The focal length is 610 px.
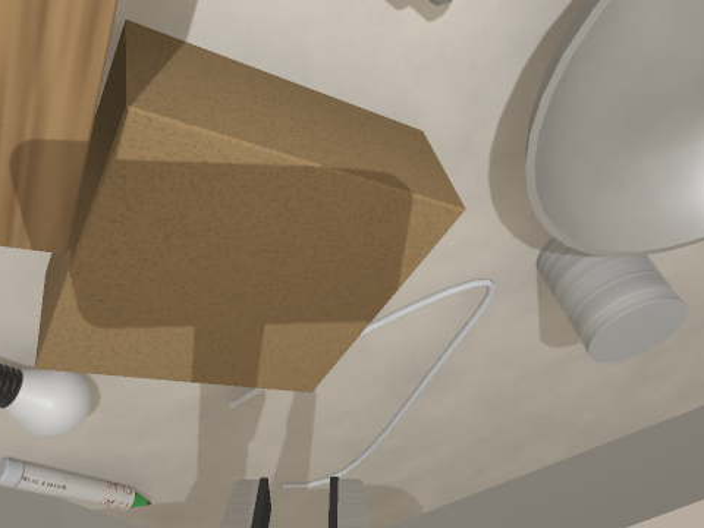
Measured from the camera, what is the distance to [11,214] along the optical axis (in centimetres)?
12.4

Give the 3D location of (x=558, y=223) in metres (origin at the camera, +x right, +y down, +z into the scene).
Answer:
(0.076, -0.015, 0.227)

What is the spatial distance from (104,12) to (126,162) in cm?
5.3

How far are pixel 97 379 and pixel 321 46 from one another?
189 millimetres

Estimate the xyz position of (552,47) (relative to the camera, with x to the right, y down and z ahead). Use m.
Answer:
(0.068, -0.074, 0.209)

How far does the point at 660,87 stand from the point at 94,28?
0.206 m

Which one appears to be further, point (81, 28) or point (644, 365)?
point (644, 365)

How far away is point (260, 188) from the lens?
0.165 metres

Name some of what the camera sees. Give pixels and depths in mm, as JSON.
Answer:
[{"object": "cylinder", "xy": [612, 301], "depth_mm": 257}, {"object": "marker", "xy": [65, 484], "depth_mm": 326}, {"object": "box", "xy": [233, 225], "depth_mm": 172}, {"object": "bowl", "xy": [669, 122], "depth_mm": 245}, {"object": "bulb", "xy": [30, 395], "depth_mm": 243}]

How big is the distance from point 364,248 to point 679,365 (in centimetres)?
34.2

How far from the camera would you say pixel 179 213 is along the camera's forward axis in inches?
6.47

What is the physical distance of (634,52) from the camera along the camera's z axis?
8.45 inches

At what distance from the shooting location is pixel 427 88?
209 millimetres

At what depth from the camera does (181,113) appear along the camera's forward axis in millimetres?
147

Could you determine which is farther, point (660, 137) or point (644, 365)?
point (644, 365)

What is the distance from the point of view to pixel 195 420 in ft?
1.083

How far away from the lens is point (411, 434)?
0.412 meters
